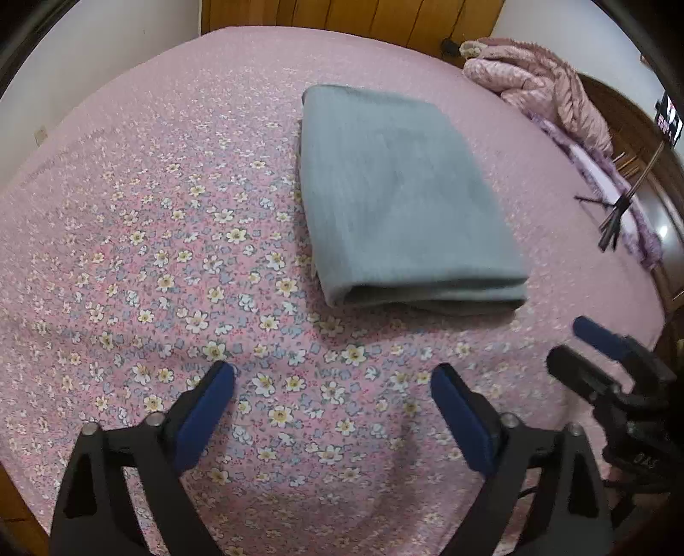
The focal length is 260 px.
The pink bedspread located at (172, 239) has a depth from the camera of 5.6 inches.
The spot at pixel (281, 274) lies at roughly 5.8 inches from the camera.
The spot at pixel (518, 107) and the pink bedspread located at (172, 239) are 54.7 inches apart.
